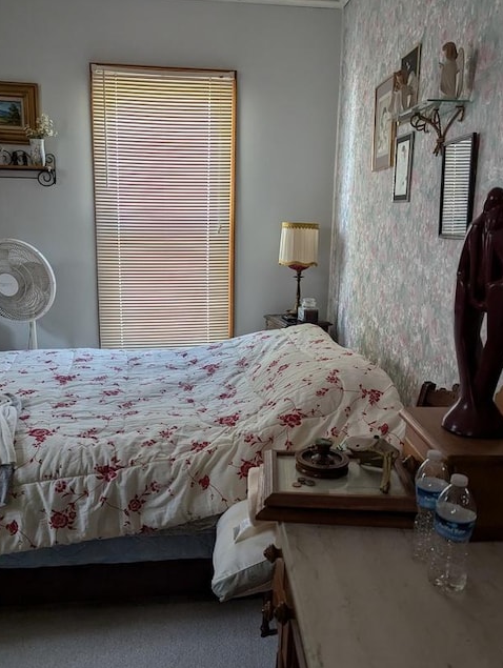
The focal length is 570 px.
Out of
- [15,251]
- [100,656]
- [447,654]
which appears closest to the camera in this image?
[447,654]

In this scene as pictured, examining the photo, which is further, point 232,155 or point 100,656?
point 232,155

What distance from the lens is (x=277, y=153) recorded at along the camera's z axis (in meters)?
3.87

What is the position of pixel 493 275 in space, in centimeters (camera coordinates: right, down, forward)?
(47, -11, 110)

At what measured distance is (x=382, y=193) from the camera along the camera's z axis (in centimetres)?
280

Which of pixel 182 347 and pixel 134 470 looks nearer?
pixel 134 470

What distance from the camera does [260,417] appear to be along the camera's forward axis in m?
2.03

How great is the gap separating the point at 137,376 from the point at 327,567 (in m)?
1.97

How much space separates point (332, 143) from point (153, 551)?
116 inches

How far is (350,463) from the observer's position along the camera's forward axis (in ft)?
4.29

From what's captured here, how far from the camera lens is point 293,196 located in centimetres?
391

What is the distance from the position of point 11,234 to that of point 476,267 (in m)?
3.37

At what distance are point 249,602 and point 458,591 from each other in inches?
49.7

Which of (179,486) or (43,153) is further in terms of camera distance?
(43,153)

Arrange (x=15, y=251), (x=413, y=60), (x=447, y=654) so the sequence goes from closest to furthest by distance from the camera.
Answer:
(x=447, y=654) < (x=413, y=60) < (x=15, y=251)

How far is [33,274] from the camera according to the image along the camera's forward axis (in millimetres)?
3443

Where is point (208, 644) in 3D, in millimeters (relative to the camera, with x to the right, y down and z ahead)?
(-136, 994, 1802)

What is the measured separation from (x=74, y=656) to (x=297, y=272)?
266cm

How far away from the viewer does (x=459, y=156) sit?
188 centimetres

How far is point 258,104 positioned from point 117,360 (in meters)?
1.95

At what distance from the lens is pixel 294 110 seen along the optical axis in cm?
382

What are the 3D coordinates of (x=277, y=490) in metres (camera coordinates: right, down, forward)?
(0.05, 0.32, 1.14)

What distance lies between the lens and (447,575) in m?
0.95
